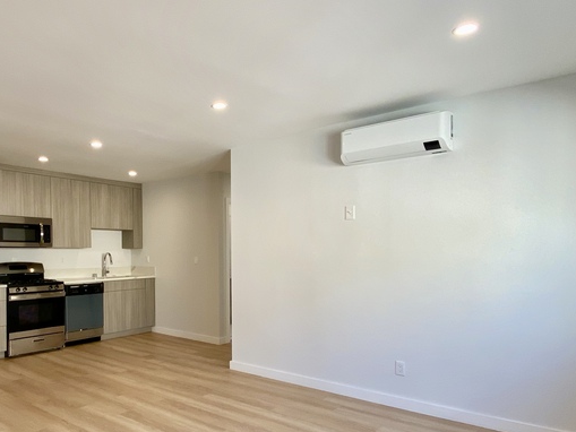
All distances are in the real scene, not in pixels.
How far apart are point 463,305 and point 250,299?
2037 mm

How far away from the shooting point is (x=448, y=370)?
3644mm

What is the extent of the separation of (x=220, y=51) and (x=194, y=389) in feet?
9.90

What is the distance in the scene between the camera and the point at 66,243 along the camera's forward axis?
19.1ft

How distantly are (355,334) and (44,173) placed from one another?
472 centimetres

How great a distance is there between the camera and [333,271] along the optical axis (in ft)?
13.7

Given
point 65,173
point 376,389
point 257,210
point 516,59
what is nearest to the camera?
point 516,59

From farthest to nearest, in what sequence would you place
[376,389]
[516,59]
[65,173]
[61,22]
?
[65,173] > [376,389] > [516,59] > [61,22]

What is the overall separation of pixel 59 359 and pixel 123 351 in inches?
34.3

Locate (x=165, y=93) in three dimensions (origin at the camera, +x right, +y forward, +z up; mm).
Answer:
(-938, 3131, 902)

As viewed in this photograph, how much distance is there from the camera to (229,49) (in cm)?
255

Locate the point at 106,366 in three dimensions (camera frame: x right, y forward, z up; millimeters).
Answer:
(-2149, 4500, -1798)

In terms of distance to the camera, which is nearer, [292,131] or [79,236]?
[292,131]

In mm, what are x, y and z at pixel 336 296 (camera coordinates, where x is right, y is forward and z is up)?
(411, 4151, -795)

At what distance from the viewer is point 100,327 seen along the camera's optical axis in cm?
588

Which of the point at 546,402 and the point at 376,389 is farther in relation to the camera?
the point at 376,389

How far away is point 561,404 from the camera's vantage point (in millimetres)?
3284

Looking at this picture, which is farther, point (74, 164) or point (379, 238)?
point (74, 164)

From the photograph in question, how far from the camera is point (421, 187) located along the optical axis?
3.86m

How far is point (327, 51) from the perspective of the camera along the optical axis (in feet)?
8.89

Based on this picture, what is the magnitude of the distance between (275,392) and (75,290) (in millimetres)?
3402

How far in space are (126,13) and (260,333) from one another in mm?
3412

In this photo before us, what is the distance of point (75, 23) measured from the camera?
2085 mm
